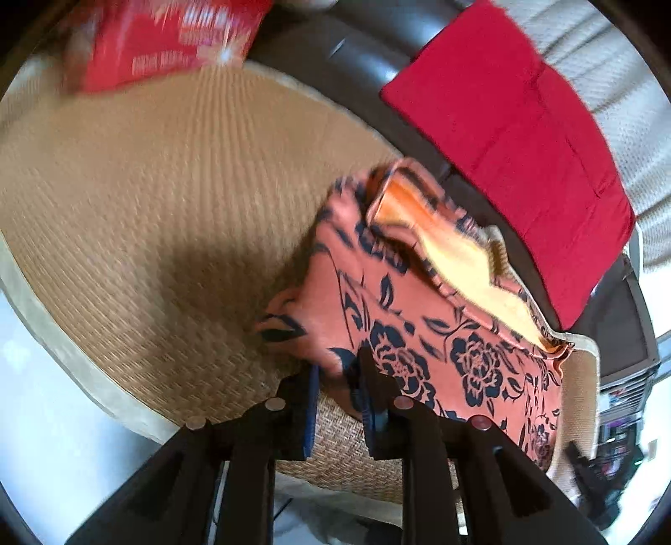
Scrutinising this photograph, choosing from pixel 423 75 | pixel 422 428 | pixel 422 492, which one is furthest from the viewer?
pixel 423 75

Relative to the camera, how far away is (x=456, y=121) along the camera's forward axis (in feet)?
1.107

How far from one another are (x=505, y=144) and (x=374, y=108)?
0.252m

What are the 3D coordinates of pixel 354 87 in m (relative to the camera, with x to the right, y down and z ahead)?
(0.034, -0.333, 0.333)

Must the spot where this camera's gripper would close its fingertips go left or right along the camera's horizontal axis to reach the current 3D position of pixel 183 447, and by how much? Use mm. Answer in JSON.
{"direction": "left", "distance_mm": 42}

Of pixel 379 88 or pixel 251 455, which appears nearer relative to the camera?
pixel 251 455

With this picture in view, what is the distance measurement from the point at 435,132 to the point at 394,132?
71mm

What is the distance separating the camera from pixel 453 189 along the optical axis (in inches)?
16.69

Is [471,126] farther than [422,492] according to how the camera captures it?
Yes

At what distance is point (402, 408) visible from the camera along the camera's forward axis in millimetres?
71

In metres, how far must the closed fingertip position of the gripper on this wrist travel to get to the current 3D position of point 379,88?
0.428

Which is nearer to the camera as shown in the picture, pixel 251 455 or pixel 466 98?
pixel 251 455

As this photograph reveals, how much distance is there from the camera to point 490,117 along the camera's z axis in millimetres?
321

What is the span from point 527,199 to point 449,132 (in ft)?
0.691

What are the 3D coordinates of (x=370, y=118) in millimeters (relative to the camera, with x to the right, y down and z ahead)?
(62, -288, 368)

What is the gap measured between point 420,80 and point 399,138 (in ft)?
0.392

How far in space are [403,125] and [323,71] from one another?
0.169m

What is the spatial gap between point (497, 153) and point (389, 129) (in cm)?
20.5

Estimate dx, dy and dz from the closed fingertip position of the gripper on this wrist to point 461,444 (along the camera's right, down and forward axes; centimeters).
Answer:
(3.8, 1.2, -7.1)

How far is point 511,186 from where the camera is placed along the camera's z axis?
375 millimetres

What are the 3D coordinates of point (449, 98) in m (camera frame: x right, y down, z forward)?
(0.197, -0.322, 0.317)

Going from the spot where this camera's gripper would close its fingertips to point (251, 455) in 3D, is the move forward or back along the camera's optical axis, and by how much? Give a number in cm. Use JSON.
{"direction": "back", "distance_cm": 7.8}

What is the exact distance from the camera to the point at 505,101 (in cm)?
30.0

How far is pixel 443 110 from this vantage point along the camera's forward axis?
33.1 cm

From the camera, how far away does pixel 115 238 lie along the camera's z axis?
0.112 metres

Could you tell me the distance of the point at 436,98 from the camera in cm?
32.1

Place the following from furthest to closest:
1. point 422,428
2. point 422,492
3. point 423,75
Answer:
point 423,75 > point 422,428 > point 422,492
